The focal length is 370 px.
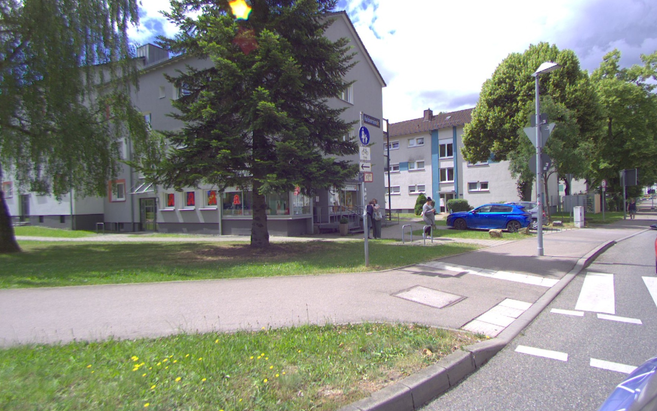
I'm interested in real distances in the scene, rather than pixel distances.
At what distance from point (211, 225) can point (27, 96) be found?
10108 millimetres

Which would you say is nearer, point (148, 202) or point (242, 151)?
point (242, 151)

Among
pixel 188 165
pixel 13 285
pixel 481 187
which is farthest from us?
pixel 481 187

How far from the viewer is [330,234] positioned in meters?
17.3

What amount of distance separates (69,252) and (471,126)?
28.6 m

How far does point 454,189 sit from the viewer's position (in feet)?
127

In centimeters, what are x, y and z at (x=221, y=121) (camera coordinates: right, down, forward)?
(-329, -247, 1135)

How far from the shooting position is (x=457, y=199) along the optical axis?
34.4 meters

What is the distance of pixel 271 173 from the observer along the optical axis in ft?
29.6

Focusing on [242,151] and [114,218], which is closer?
[242,151]

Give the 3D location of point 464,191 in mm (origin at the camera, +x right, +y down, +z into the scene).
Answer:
(14346, -1384, 38782)

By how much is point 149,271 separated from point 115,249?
287 inches

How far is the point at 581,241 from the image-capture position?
532 inches

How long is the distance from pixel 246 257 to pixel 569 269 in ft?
26.1

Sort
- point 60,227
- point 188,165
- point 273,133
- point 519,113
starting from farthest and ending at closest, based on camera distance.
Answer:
point 519,113 → point 60,227 → point 273,133 → point 188,165

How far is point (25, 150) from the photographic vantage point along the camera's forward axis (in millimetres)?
13163

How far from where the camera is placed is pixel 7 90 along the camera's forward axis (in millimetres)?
10977

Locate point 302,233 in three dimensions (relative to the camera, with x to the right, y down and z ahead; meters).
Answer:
(-1.26, 1.32, 18.15)

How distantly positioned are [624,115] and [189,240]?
43.2 metres

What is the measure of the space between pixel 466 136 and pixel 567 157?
30.8 feet

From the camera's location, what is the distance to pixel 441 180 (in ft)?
132

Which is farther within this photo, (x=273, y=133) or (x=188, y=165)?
(x=273, y=133)

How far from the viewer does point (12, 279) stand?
23.8 feet
